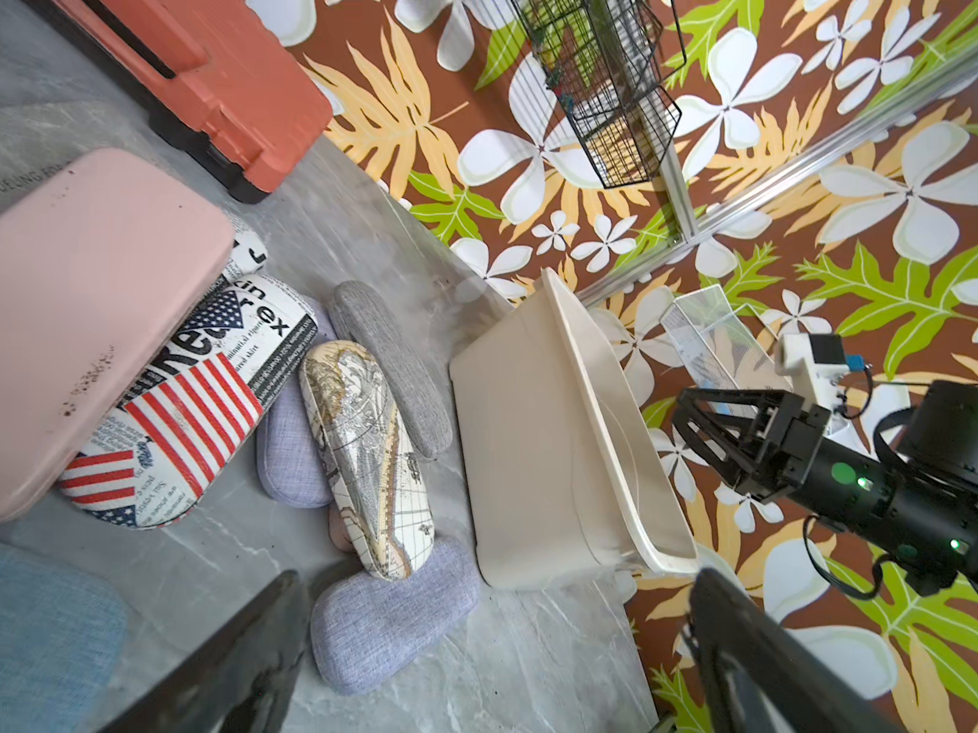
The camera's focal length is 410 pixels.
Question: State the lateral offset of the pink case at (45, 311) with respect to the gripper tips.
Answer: left: 18.6 centimeters

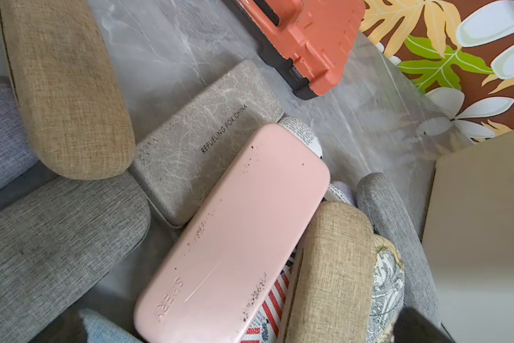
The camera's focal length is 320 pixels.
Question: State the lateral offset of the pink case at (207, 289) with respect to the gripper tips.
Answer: left: 2.0 centimeters

